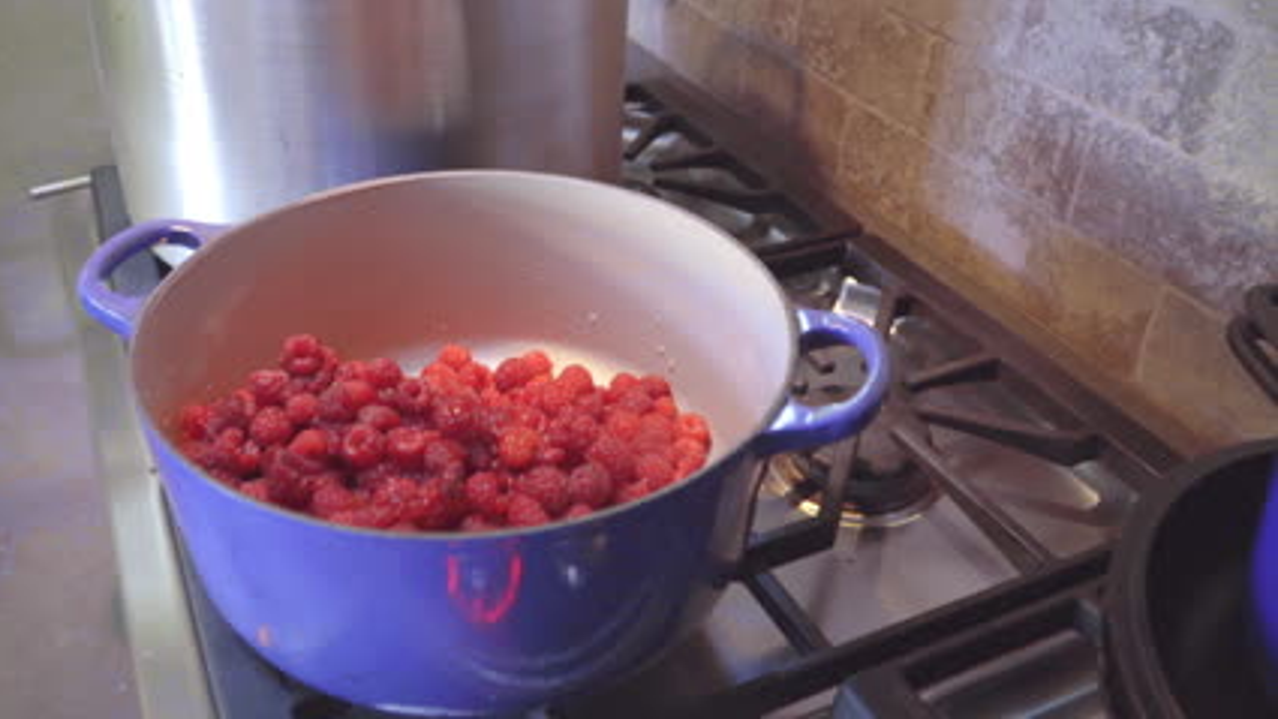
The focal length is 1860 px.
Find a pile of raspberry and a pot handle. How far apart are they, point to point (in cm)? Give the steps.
Pile of raspberry: at (443, 437), depth ~ 75.7 cm
Pot handle: at (118, 254), depth ~ 80.2 cm
Gap across the image ~ 16.2 cm
Depth gap = 80.2 - 75.7 = 4.5 cm
Straight-line distance = sqrt(gap across the image**2 + depth gap**2) = sqrt(16.2**2 + 4.5**2) = 16.8 cm
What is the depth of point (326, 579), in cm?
64.3
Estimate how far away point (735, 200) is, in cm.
104.6
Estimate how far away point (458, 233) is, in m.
0.852
